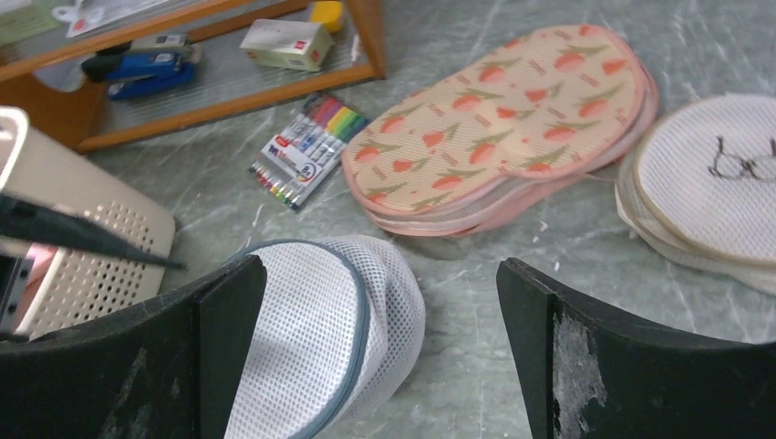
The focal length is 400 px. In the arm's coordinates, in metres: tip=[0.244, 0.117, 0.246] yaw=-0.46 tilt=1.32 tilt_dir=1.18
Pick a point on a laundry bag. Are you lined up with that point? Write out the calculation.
Laundry bag: pixel (497, 136)
Going straight down, the gripper lands at: (458, 348)
Offset right in the image ≈ 0.056 m
Offset up in the image ≈ 0.196 m
Image right, in the arm's axes = (cos(yaw), sin(yaw)) = (cos(-0.46), sin(-0.46)) = (0.896, -0.444)
Image up, in the arm's axes = (-sin(yaw), cos(yaw)) = (0.444, 0.896)
Move = offset right · image right + offset up · image up = 0.056 · (0.896, -0.444) + 0.196 · (0.444, 0.896) = (0.137, 0.151) m
Goal = tip + move = (0.244, 0.117) + (0.137, 0.151) = (0.381, 0.268) m
Distance to move = √(0.137² + 0.151²) = 0.204 m
Lined up (within 0.02 m)? 0.204 ≥ 0.02, so no
